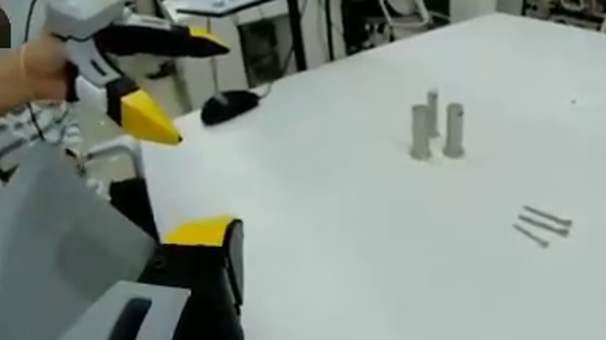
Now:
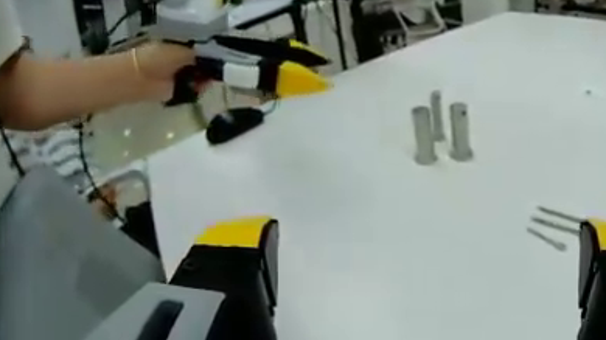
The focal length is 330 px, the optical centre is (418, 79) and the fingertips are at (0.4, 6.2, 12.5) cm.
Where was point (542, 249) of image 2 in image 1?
[528, 247]
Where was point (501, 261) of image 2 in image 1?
[491, 255]
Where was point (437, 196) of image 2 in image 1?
[428, 191]
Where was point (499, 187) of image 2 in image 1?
[489, 185]
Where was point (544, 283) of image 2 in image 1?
[531, 281]
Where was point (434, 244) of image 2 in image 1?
[428, 235]
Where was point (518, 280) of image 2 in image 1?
[506, 273]
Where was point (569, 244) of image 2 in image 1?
[552, 242]
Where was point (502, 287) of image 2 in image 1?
[492, 280]
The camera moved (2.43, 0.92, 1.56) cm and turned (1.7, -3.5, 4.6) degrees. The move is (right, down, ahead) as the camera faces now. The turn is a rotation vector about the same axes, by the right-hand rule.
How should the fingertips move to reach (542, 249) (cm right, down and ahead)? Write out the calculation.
In image 1: (528, 247)
Lens distortion: noticeable, but triangulation still works here
With the camera's turn undone = (528, 247) rotated by (-1.7, 3.5, -4.6) degrees = (567, 253)
Disparity in x = 567 - 542 = 25 px
Pixels from centre = 567 - 418 = 149 px
Depth = (focal length * move right - pixels from centre * move ahead) / disparity = (330 * 2.43 - 149 * 1.56) / 25 = (801.9 - 232.44) / 25 = 569.46 / 25 = 22.8 cm
Right of the camera ~ 10.0 cm
Down from the camera ~ 13.8 cm
Offset = (right, down, depth) - fingertips = (10.0, 13.8, 22.8) - (0.4, 6.2, 12.5) = (9.6, 7.6, 10.3) cm
Would closing now pinch that exact spot? no
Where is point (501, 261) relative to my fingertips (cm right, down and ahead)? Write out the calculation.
In image 1: (491, 255)
Lens distortion: noticeable, but triangulation still works here
With the camera's turn undone = (491, 255) rotated by (-1.7, 3.5, -4.6) degrees = (529, 263)
Disparity in x = 529 - 501 = 28 px
Pixels from centre = 529 - 418 = 111 px
Depth = (focal length * move right - pixels from centre * move ahead) / disparity = (330 * 2.43 - 111 * 1.56) / 28 = (801.9 - 173.16) / 28 = 628.74 / 28 = 22.5 cm
Right of the camera ~ 6.5 cm
Down from the camera ~ 14.3 cm
Offset = (right, down, depth) - fingertips = (6.5, 14.3, 22.5) - (0.4, 6.2, 12.5) = (6.1, 8.1, 10.0) cm
Would closing now pinch that exact spot? no
